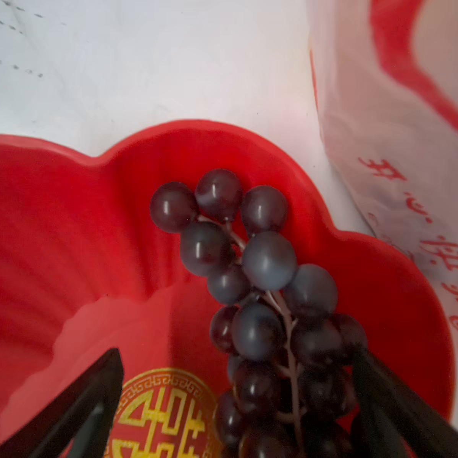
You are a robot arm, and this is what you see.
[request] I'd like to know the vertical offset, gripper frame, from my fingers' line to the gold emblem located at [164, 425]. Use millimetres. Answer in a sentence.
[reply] Nudge it 50 millimeters down.
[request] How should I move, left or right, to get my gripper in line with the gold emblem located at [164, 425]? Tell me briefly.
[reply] Confirmed: left.
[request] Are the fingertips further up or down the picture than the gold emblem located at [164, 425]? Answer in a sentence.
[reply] The fingertips are further up in the picture.
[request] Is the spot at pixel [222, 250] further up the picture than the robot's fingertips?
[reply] Yes.
